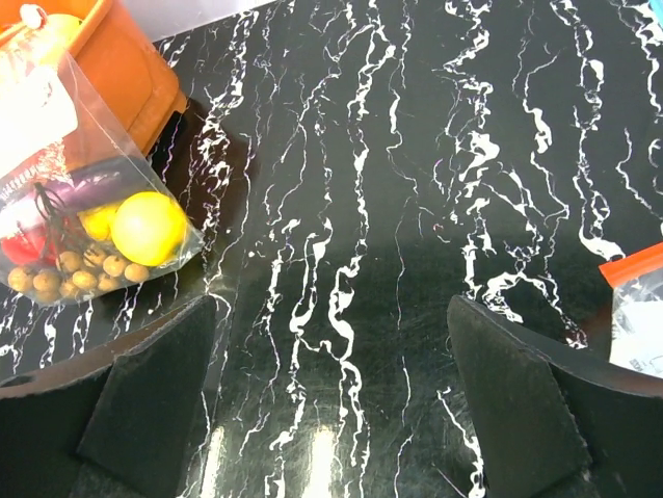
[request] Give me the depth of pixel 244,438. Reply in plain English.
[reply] The camera is separated from pixel 244,438 by 357 millimetres.
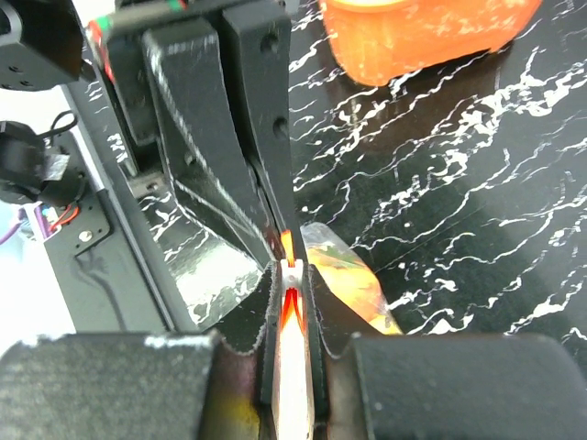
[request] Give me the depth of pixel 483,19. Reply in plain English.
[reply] The camera is separated from pixel 483,19 by 364 millimetres.
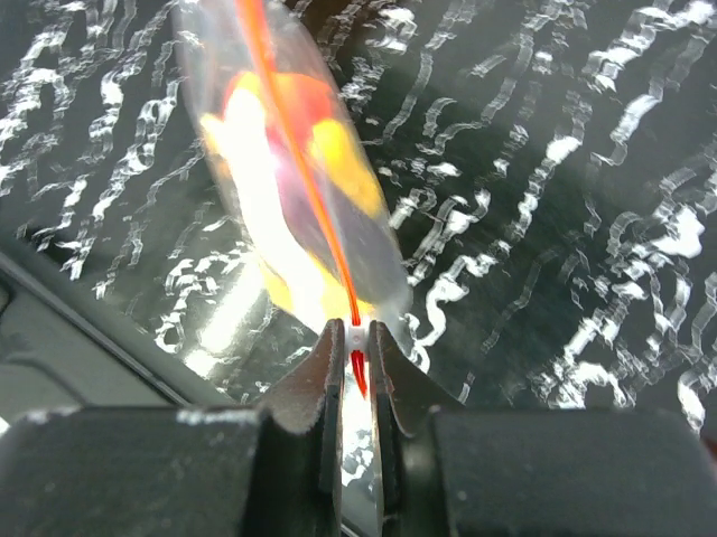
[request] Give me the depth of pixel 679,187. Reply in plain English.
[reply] The camera is separated from pixel 679,187 by 371 millimetres.
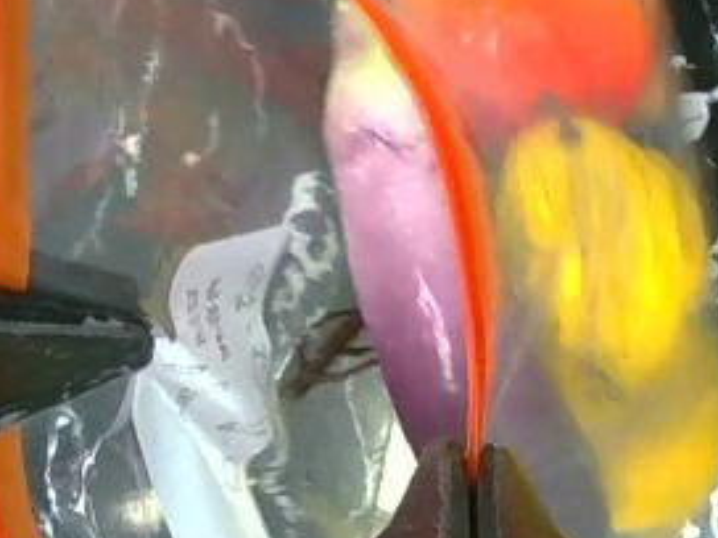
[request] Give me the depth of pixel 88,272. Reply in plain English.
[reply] The camera is separated from pixel 88,272 by 192 millimetres.
